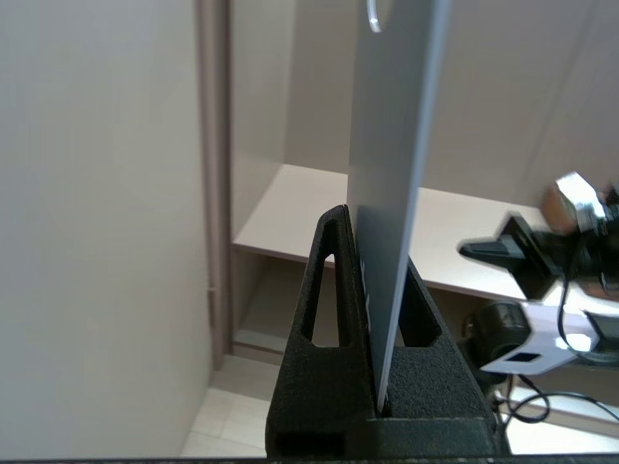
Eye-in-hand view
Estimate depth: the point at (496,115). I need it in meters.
1.096 m
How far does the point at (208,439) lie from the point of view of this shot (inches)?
37.6 in
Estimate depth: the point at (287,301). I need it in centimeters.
120.6 cm
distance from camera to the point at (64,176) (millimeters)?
441 mm
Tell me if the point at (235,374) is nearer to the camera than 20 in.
Nope
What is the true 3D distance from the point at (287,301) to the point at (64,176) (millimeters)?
830 mm
